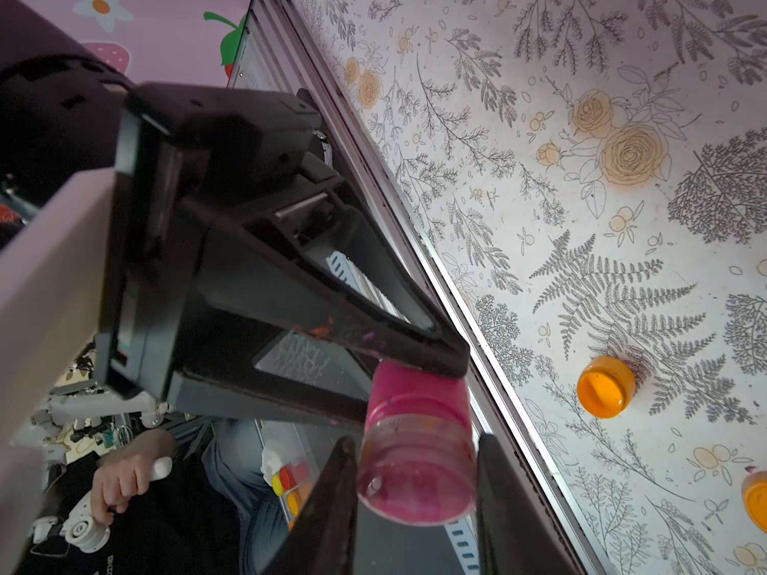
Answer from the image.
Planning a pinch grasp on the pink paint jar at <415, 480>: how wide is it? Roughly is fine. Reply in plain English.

Width-wise, the pink paint jar at <415, 480> comes in at 0.03 m.

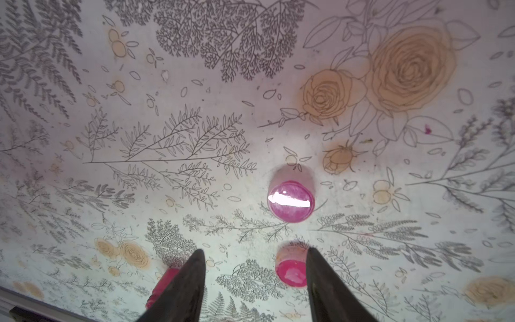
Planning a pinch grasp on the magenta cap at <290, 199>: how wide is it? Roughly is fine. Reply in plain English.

Width-wise, the magenta cap at <290, 199> comes in at 0.03 m.

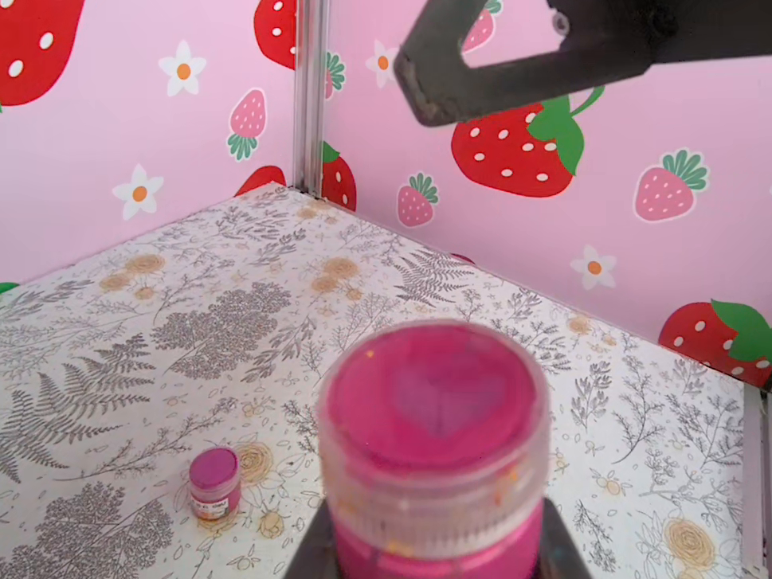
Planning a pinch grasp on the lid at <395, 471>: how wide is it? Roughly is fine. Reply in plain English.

Width-wise, the lid at <395, 471> comes in at 0.03 m.

